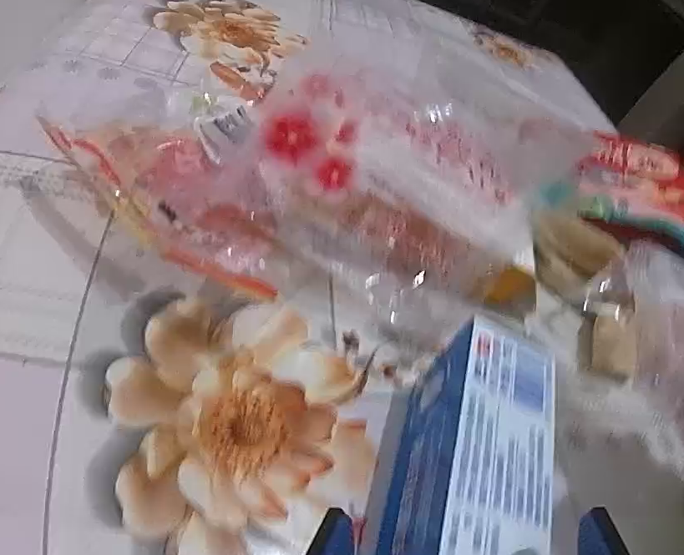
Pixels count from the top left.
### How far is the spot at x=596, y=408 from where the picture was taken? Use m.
0.220 meters

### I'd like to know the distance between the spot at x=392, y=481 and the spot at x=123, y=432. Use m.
0.090 meters

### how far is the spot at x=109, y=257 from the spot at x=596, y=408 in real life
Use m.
0.227 meters

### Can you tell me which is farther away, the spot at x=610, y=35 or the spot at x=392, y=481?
the spot at x=610, y=35

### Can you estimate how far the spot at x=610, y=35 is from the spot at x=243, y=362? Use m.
1.545 meters

